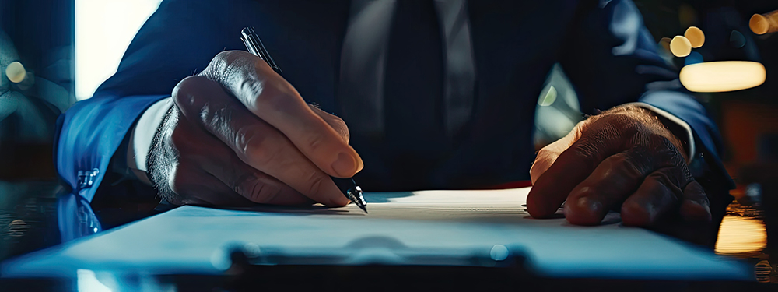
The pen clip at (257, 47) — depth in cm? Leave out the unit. 33.0
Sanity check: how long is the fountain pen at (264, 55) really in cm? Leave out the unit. 12.6
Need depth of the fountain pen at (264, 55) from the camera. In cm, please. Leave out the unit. 33.0
